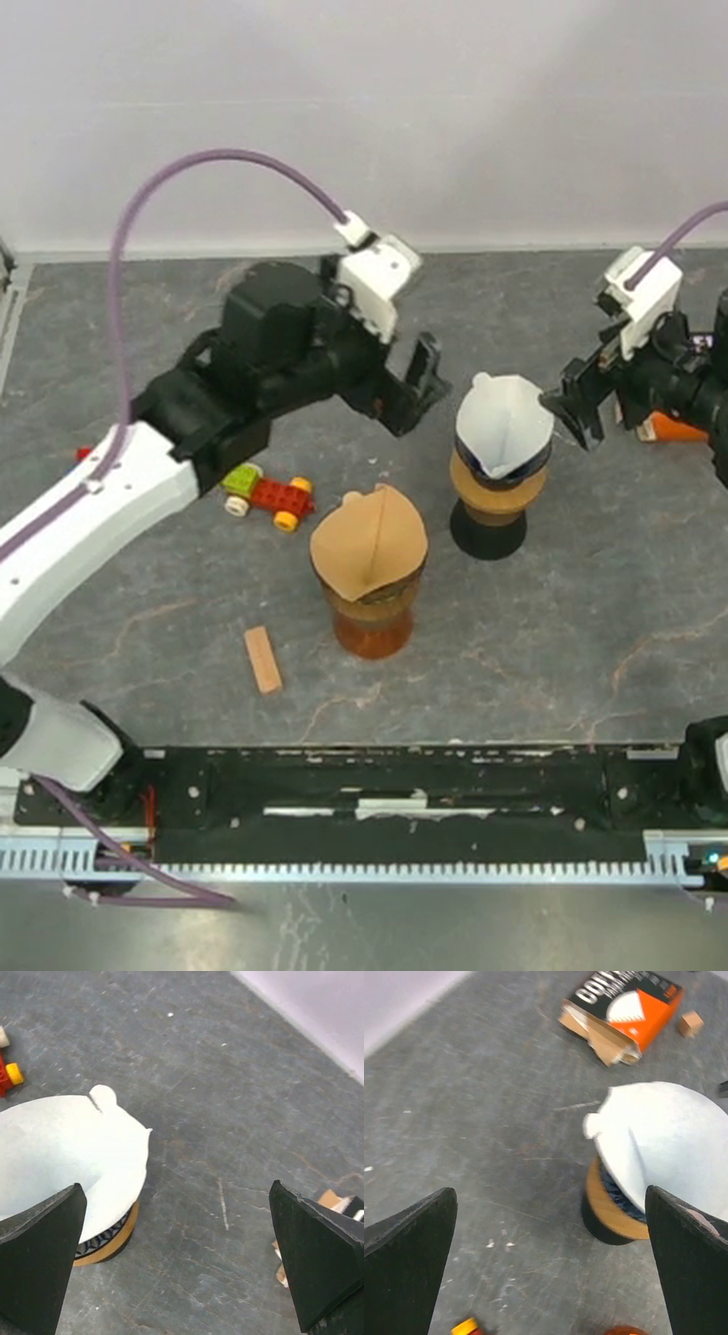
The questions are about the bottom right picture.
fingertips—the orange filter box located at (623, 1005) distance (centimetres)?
42.7 cm
